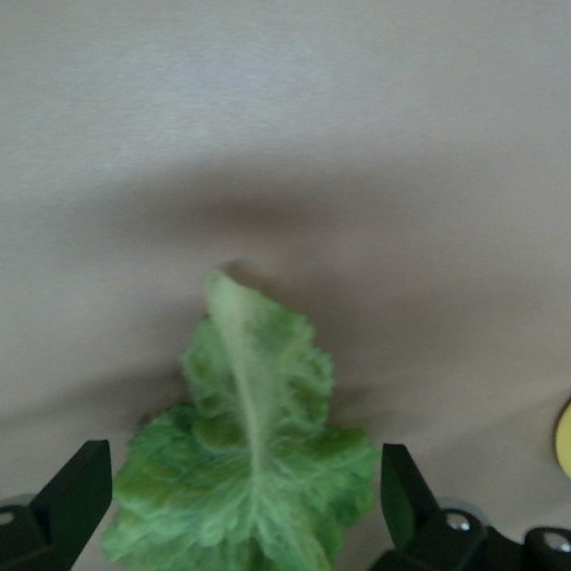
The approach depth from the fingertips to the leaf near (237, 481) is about 26 mm.
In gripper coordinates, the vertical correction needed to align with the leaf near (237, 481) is 25 mm down.
